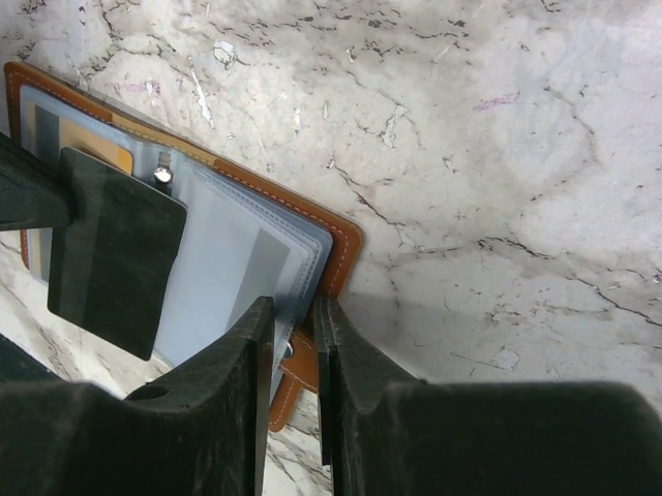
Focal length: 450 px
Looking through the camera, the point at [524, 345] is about 5 in away.
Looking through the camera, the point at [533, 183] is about 5 in away.
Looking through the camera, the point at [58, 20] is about 6 in away.
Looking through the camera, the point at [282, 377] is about 7 in away.
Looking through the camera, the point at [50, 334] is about 10 in away.
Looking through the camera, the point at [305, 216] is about 6 in away.
